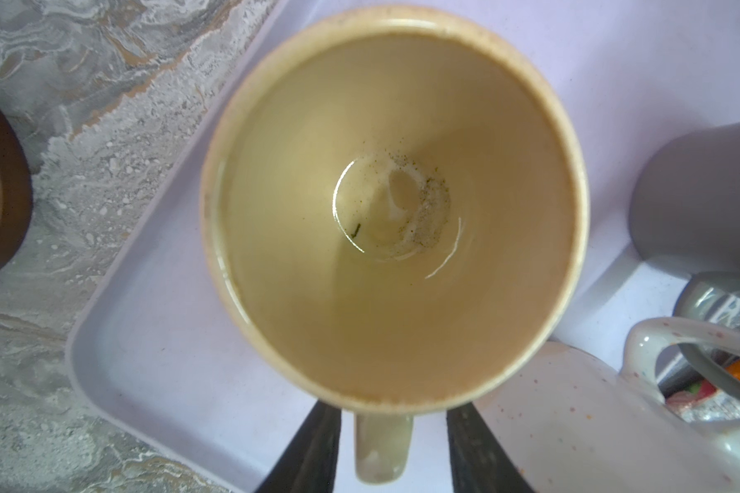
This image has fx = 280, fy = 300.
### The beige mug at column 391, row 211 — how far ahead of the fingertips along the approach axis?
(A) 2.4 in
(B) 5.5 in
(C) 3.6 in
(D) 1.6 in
A

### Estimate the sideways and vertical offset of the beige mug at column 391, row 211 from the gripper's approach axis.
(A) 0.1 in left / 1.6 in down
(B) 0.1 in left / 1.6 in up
B

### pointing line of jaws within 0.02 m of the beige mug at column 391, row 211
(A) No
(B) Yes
A

